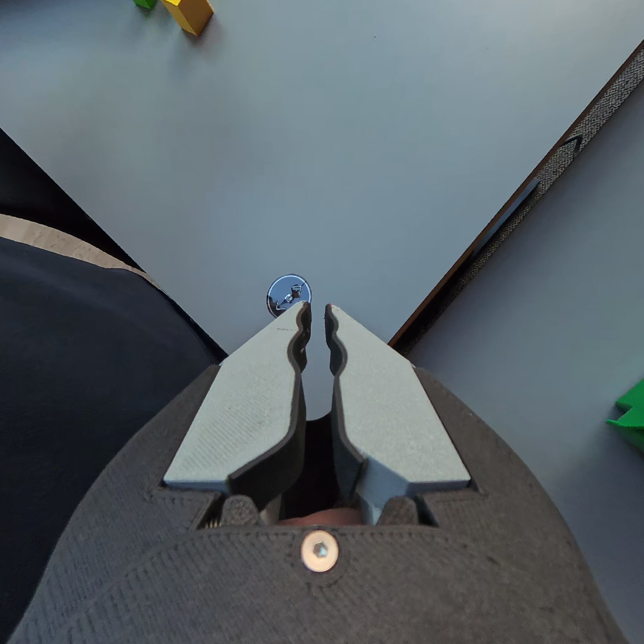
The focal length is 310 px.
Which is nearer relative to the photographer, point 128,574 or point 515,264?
point 128,574

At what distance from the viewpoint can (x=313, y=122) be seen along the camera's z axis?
241mm

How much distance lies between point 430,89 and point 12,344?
0.963ft

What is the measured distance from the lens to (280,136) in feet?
0.813

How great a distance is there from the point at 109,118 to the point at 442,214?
327mm

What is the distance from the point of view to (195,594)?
0.042 metres

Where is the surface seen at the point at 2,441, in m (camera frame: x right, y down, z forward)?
(-0.143, 0.054, 0.134)

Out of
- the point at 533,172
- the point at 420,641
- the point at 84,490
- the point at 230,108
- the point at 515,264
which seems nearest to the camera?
the point at 420,641

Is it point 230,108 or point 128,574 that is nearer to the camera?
point 128,574

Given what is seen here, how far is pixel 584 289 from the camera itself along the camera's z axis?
22.9cm

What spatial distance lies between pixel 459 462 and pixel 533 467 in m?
0.216

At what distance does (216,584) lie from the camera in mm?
44

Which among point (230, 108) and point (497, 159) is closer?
point (497, 159)

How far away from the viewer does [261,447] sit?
0.069 meters

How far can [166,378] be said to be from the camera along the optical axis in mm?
220

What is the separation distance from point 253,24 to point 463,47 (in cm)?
17.2

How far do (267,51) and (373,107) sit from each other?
0.110m

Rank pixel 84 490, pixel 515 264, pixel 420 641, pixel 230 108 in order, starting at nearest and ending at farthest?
pixel 420 641 < pixel 84 490 < pixel 515 264 < pixel 230 108

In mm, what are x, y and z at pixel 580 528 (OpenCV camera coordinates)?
(181, 145, 212)

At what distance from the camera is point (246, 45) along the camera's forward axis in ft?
0.882

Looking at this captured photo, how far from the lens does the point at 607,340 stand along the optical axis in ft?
0.727

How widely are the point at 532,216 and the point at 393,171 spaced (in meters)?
0.119

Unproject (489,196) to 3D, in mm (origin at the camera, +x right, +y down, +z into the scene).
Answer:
(102, -76, 196)
